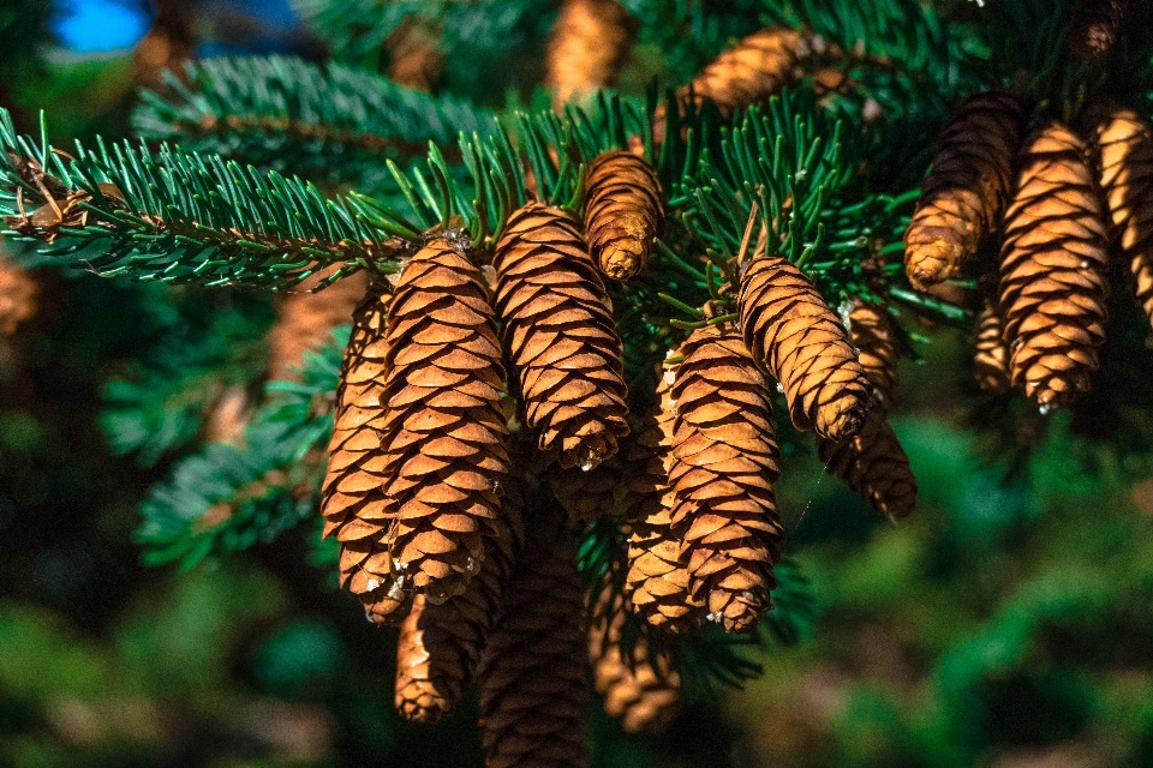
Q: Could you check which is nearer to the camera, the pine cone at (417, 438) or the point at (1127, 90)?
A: the pine cone at (417, 438)
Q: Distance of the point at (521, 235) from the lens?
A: 357 millimetres
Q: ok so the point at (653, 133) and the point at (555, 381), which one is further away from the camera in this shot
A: the point at (653, 133)
